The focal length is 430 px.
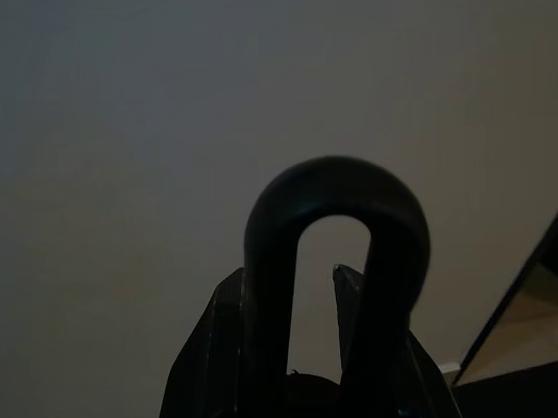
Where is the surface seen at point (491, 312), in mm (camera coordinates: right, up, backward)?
(477, -232, -963)

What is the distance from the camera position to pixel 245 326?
6.8cm

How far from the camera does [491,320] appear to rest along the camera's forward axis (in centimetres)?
98.0

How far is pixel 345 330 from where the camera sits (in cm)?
9.5

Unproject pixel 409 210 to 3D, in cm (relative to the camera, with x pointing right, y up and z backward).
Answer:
(2.0, 0.0, -6.6)

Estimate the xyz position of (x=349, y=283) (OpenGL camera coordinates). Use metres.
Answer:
(0.016, -0.017, -0.096)

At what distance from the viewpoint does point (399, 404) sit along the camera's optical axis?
2.70 inches

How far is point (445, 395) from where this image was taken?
7.2 cm

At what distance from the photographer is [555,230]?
2.934 ft

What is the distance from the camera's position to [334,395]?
0.076m

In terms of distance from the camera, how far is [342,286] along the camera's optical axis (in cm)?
10.2

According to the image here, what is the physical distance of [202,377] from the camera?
2.66 inches
